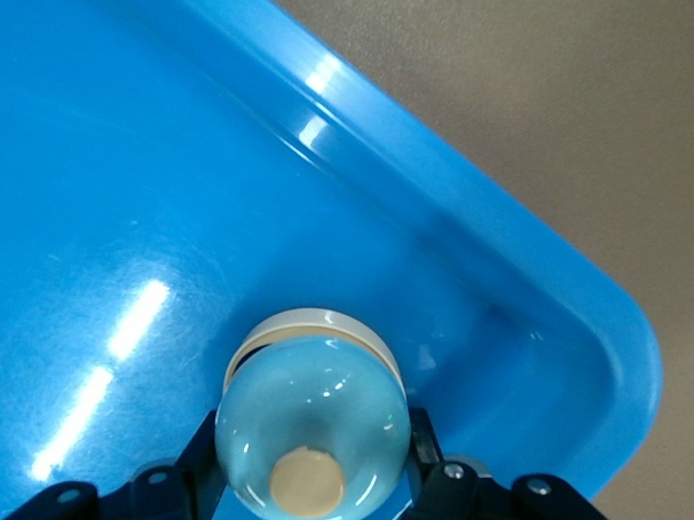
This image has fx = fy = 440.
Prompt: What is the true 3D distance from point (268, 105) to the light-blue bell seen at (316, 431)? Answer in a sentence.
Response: The distance from point (268, 105) to the light-blue bell seen at (316, 431) is 91 millimetres.

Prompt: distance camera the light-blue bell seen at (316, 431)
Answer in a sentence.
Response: Along the camera's viewing axis, the light-blue bell seen at (316, 431) is 112 millimetres out.

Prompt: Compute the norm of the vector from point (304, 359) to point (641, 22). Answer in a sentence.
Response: The actual distance between point (304, 359) and point (641, 22) is close to 146 millimetres.

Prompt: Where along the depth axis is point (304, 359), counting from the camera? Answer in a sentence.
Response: From where the picture was taken, point (304, 359) is about 118 millimetres away.

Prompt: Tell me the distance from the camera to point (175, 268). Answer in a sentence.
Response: Point (175, 268) lies at roughly 146 millimetres from the camera.

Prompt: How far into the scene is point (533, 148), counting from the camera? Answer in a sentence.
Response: The camera depth at point (533, 148) is 144 millimetres.

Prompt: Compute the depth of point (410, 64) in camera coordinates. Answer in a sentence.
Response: Seen from the camera, point (410, 64) lies at a depth of 140 millimetres.

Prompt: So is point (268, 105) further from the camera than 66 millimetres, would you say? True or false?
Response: True

